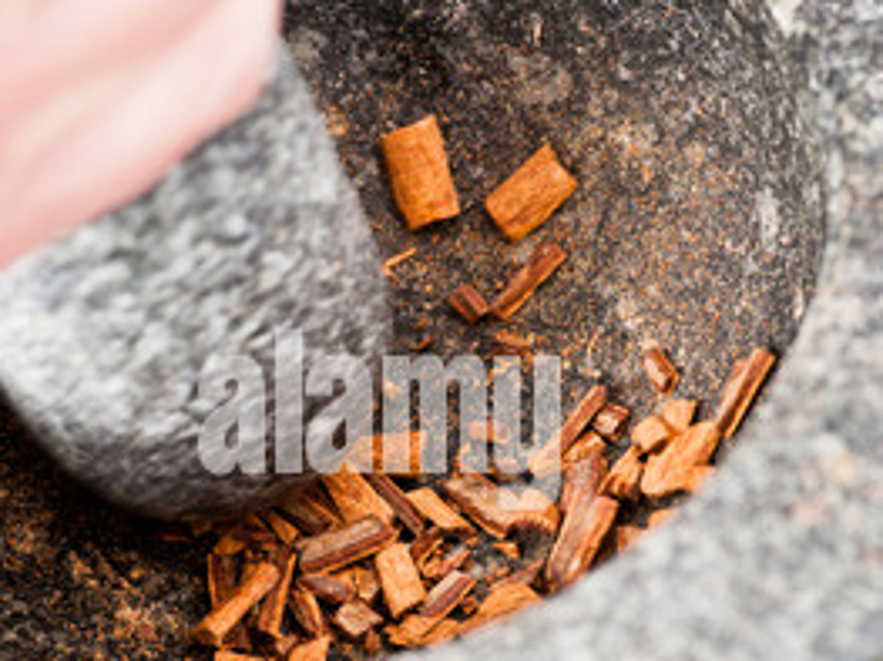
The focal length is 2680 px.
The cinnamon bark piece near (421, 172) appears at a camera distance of 37 centimetres.
